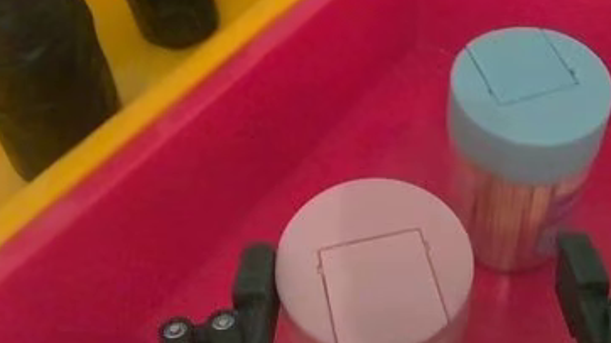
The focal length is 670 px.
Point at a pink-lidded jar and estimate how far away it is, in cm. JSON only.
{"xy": [372, 301], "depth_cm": 15.6}
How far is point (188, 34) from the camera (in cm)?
32.6
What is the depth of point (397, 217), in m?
0.17
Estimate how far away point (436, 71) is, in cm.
31.1
